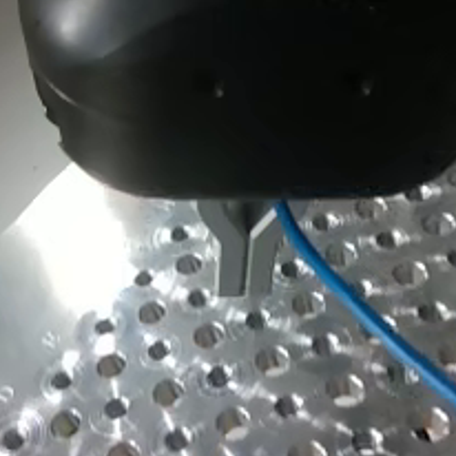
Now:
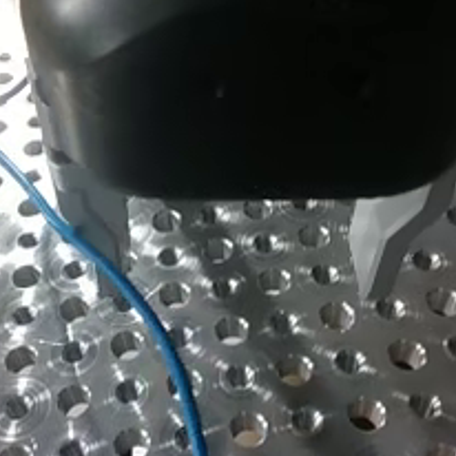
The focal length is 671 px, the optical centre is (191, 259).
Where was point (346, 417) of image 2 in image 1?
out of view
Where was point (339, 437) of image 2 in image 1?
out of view
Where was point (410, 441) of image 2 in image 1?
out of view
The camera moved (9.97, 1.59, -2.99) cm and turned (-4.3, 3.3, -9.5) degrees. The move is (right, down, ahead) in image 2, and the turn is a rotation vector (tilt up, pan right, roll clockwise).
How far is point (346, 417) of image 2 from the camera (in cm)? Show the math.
Same point in image 1: out of view, so can't triangulate
Estimated depth ≈ 16.2 cm
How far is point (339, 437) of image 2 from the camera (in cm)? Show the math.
Same point in image 1: out of view, so can't triangulate
Estimated depth ≈ 15.9 cm
